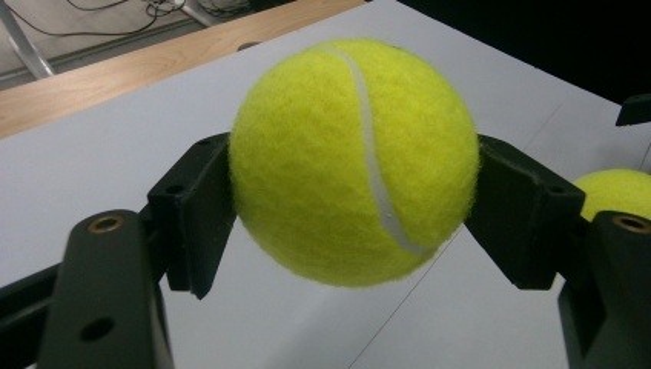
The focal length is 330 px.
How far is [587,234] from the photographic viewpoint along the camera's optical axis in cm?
7.0

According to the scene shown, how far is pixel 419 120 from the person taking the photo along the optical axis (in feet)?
0.20

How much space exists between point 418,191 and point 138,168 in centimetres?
24.9

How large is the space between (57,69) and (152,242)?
1768 millimetres

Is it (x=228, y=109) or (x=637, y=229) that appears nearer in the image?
(x=637, y=229)

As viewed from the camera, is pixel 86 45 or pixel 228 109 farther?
pixel 86 45

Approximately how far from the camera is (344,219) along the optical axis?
6.1 cm

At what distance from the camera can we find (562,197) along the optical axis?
0.07 meters

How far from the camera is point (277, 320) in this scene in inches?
7.68

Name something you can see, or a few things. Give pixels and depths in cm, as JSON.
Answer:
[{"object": "yellow tennis ball", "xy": [353, 162], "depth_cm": 5.9}]

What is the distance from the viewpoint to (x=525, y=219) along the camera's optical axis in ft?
0.25

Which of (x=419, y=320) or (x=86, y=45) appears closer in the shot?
(x=419, y=320)

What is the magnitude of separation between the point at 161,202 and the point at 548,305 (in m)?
0.26

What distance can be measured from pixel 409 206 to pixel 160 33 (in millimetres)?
1980

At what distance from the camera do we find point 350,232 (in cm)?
6.2

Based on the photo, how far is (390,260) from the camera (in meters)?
0.07

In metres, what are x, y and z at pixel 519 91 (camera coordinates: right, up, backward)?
(0.236, 0.113, -0.402)

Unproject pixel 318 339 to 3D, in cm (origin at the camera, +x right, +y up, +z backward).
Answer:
(-0.4, -8.9, -19.2)
